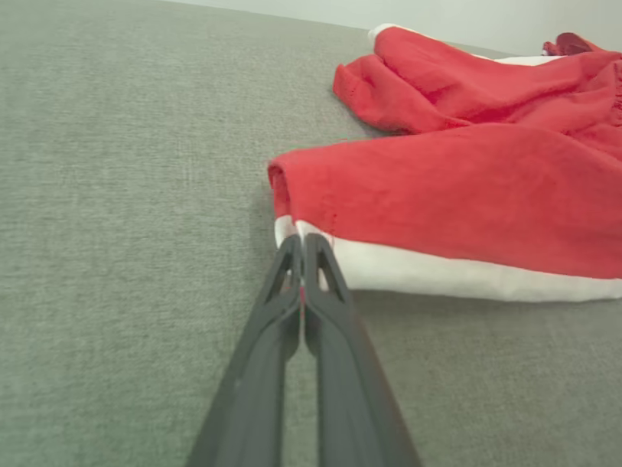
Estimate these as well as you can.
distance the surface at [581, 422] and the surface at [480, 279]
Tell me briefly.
Approximately 7.1 cm.
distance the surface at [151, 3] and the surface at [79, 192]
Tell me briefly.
Approximately 24.6 cm.
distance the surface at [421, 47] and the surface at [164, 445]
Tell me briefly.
Approximately 28.0 cm.
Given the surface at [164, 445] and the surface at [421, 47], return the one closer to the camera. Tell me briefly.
The closer one is the surface at [164, 445].
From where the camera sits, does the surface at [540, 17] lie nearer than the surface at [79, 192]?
nope
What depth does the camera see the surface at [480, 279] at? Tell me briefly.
It's roughly 16.1 cm from the lens.
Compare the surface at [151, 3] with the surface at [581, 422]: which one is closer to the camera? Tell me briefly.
The surface at [581, 422] is closer.
